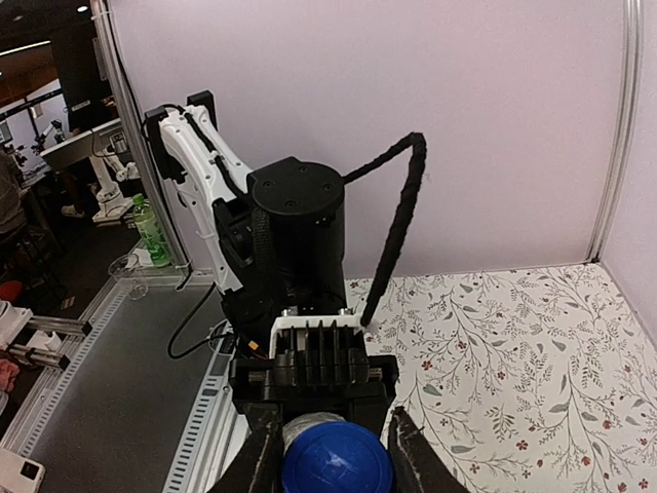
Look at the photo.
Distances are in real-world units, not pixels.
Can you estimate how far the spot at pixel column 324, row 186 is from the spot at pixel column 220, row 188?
Approximately 14.3 cm.
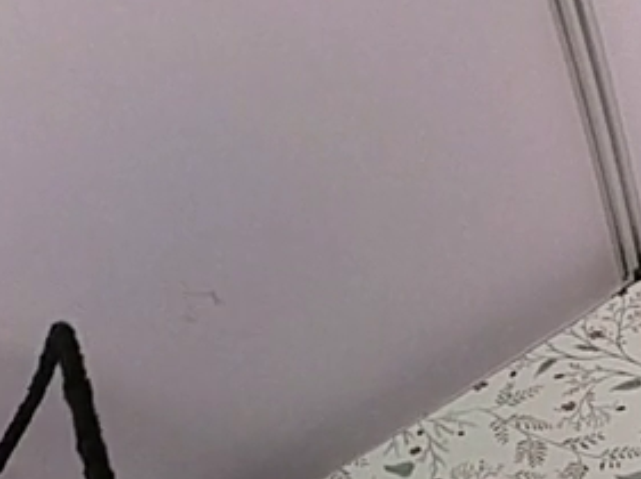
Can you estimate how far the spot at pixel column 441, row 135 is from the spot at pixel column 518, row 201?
Approximately 12.2 cm.
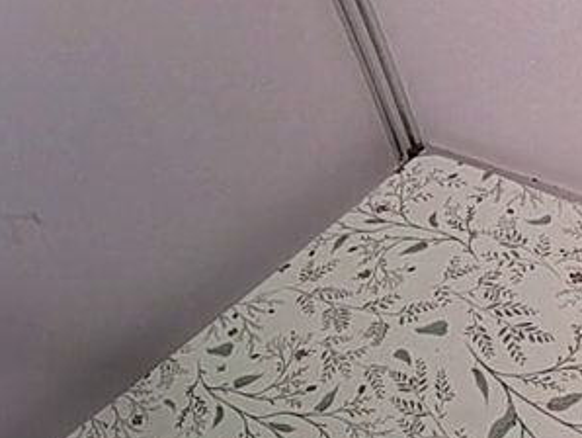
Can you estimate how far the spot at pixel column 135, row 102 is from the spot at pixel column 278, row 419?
Approximately 34.9 cm.
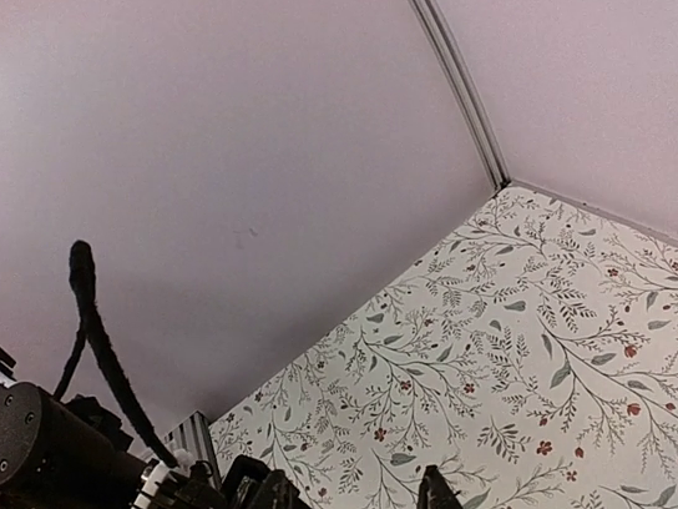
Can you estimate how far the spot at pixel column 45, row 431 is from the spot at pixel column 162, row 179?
Approximately 48.3 cm.
